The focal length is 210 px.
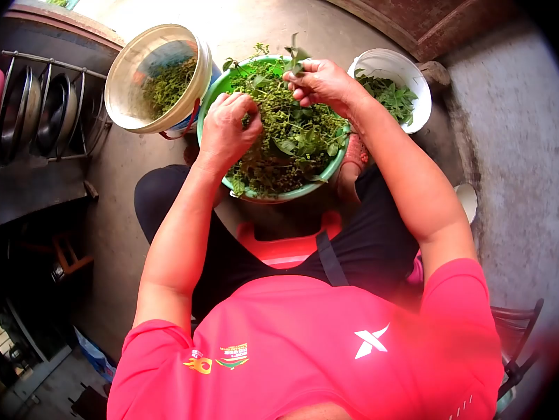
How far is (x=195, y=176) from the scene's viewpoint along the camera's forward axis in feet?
0.950

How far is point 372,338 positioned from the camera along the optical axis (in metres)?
0.179

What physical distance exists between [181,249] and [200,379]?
0.602 feet

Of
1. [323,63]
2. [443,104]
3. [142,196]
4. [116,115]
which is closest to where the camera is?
[323,63]

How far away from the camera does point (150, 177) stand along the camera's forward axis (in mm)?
328

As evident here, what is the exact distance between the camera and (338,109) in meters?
0.280

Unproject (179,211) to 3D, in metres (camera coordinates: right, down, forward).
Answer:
(-0.142, 0.001, 0.283)

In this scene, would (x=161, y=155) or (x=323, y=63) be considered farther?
(x=161, y=155)

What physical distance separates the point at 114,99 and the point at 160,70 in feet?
0.615

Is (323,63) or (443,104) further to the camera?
(443,104)

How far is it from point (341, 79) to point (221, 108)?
17.3 centimetres

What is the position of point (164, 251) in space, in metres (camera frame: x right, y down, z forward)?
(-0.165, 0.059, 0.273)

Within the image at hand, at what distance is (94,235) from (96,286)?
13.80 inches

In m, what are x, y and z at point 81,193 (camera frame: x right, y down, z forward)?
(-1.060, -0.099, 0.782)

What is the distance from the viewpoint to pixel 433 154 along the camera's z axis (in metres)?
0.718

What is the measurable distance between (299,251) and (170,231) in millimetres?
337

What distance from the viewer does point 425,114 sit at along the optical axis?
451 mm

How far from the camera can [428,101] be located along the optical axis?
441 mm

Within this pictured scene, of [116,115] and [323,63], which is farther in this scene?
[116,115]

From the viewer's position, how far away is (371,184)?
39.6cm

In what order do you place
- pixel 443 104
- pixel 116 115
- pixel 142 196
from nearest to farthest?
pixel 142 196 → pixel 116 115 → pixel 443 104

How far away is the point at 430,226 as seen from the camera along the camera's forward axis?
0.230 metres

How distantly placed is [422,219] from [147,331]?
0.369m
